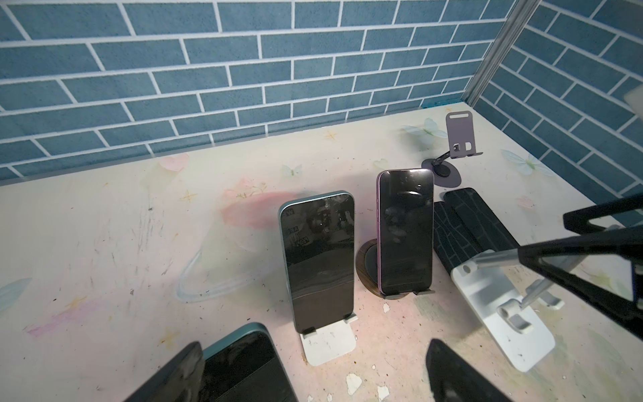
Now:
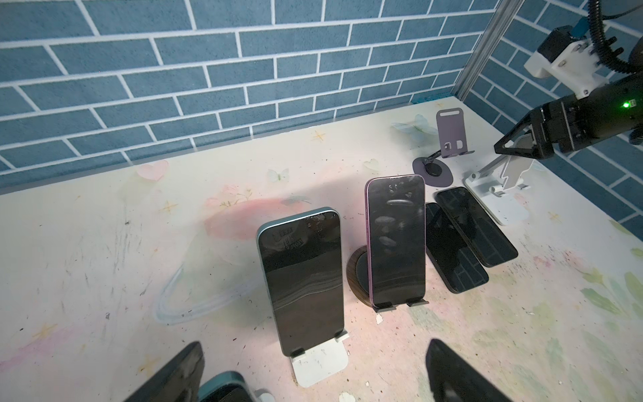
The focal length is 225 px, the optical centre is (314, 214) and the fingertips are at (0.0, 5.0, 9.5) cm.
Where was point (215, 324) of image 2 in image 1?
[231, 304]
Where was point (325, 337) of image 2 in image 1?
[335, 318]
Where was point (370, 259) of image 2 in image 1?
[380, 247]
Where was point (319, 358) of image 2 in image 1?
[329, 340]
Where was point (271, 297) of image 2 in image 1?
[288, 273]
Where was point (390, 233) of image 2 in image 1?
[399, 223]
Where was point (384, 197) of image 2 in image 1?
[395, 189]
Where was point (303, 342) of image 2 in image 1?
[314, 323]
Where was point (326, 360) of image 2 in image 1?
[334, 342]
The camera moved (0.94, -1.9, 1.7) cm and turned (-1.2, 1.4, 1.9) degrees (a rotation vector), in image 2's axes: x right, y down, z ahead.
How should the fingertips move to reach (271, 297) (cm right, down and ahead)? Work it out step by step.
In image 1: (288, 273)
Lens distortion: small
With the camera's turn undone = (288, 273) rotated by (1.2, -1.4, -1.9) degrees = (284, 269)
Disparity in y = 269 - 297 = -28 px
Pixels from centre = 269 - 214 = 55 px
Depth = (focal length · move down - pixels from centre · move ahead) / disparity = (225 · (-1.9) - 55 · 1.7) / (-28) = (-427.5 - 93.5) / (-28) = -521 / (-28) = 18.6 cm
Right of the camera ≈ -3.5 cm
Down from the camera ≈ 6.4 cm
From the fingertips = (right, down, depth) - fingertips = (-3.5, 6.4, 18.6) - (0.0, 5.0, 9.5) = (-3.5, 1.4, 9.1) cm
Between the fingers? no
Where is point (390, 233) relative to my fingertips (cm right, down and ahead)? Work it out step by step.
In image 1: (399, 223)
Lens distortion: small
With the camera's turn undone = (399, 223) rotated by (1.2, -1.4, -1.9) degrees = (393, 216)
Disparity in y = 216 - 233 = -17 px
Pixels from centre = 216 - 214 = 2 px
Depth = (focal length · move down - pixels from centre · move ahead) / disparity = (225 · (-1.9) - 2 · 1.7) / (-17) = (-427.5 - 3.4) / (-17) = -430.9 / (-17) = 25.3 cm
Right of the camera = (x - centre x) · depth / focal length = (390 - 314) · 25.3 / 225 = 8.5 cm
Down from the camera = (y - centre y) · depth / focal length = (233 - 214) · 25.3 / 225 = 2.1 cm
From the fingertips = (right, down, depth) - fingertips = (8.5, 2.1, 25.3) - (0.0, 5.0, 9.5) = (8.5, -2.9, 15.8) cm
Between the fingers? no
